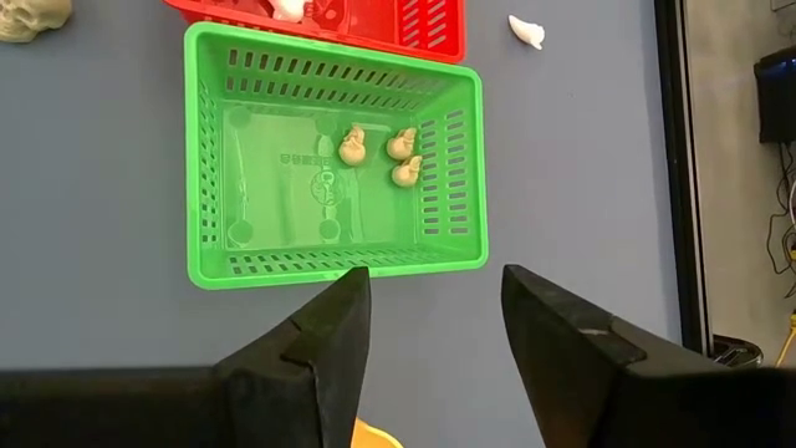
> Scanning the image from right to left, would you reach the cream skull after or before the gripper?
after
> Which way should a virtual pan shift the view, right or left, so that the cream skull drifts toward the edge?
right
